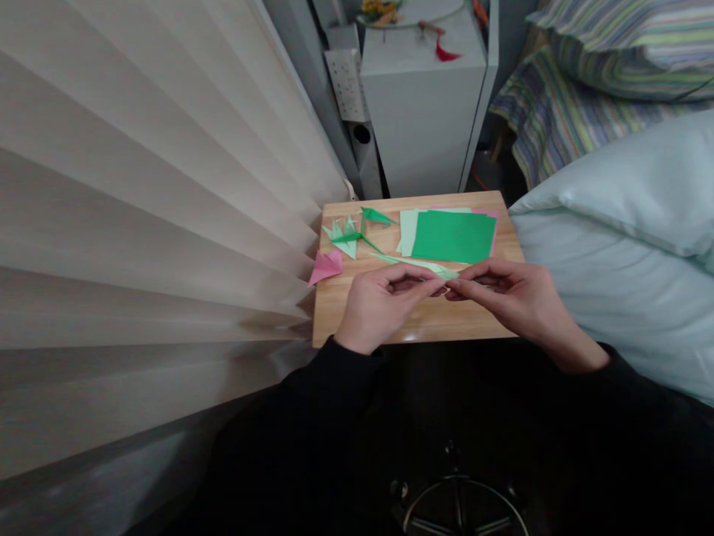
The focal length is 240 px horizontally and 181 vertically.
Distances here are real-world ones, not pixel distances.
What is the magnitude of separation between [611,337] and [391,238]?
419 mm

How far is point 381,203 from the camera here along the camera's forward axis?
53.8cm

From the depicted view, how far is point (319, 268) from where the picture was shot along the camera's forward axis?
46.7 cm

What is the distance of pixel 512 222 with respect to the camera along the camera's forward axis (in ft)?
1.444

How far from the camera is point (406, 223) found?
0.493m

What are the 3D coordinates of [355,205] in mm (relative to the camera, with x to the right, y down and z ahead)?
(-1, -188, 551)

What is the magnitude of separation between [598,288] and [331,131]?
31.82 inches

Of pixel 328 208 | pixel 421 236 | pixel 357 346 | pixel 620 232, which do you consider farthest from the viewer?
pixel 328 208

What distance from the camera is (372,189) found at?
0.894m

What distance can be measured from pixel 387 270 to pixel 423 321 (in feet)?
0.744

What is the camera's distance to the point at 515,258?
39.2 centimetres

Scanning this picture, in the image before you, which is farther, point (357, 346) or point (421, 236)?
point (421, 236)

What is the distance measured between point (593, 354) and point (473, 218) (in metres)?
0.383

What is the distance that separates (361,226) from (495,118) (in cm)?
99.1

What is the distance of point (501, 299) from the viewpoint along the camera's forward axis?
7.23 inches

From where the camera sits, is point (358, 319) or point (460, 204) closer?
point (358, 319)

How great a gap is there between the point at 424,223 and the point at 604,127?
1.501 ft

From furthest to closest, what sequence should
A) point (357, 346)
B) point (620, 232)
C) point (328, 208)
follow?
point (328, 208)
point (620, 232)
point (357, 346)

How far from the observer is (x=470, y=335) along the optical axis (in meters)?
0.353

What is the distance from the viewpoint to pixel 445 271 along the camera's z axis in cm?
23.6

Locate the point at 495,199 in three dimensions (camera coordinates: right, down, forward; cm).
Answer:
(29.9, -20.0, 46.8)

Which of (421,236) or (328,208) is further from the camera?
(328,208)

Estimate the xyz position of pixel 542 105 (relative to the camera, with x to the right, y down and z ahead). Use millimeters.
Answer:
(485, -576, 547)
